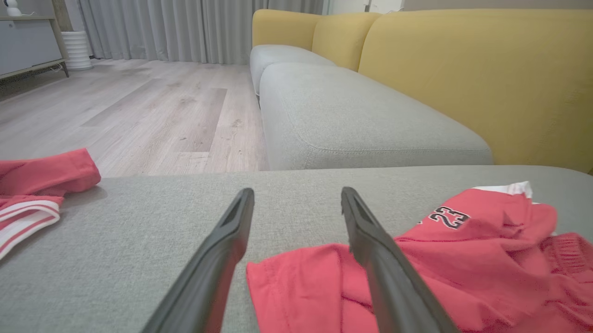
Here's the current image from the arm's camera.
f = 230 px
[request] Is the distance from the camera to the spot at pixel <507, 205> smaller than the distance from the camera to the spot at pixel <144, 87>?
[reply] Yes.
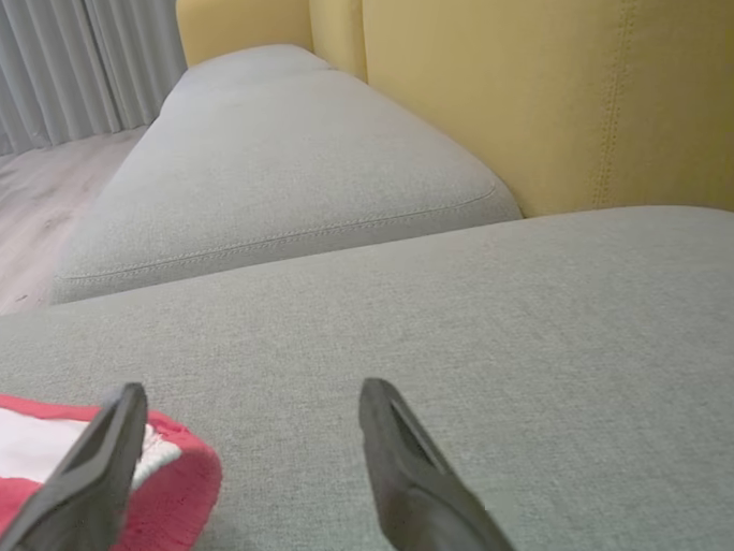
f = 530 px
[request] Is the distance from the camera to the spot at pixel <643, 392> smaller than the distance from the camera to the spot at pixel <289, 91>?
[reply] Yes.
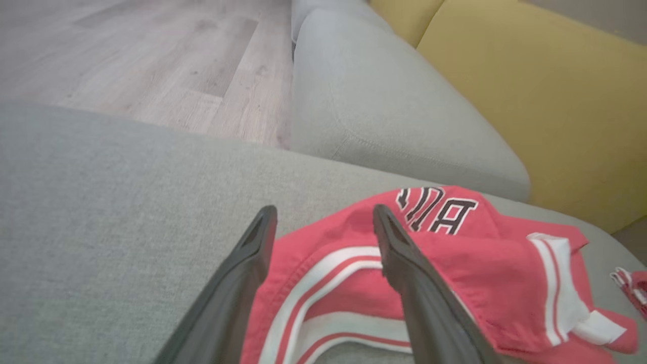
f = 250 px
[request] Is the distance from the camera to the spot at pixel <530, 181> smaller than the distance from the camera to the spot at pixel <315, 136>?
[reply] No.
